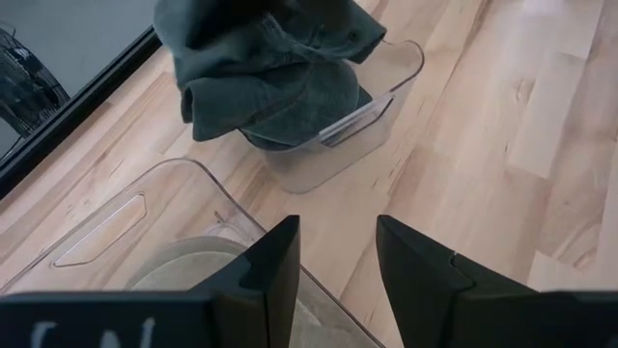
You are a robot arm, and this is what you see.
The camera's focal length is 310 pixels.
Input: Compute the depth of the spot at [507, 332] in camera coordinates.
Output: 5 cm
Input: What's the depth to the spot at [568, 115]?
Output: 35 cm
Input: Between the spot at [21, 52] and the spot at [461, 82], what's closest to the camera?
Output: The spot at [461, 82]
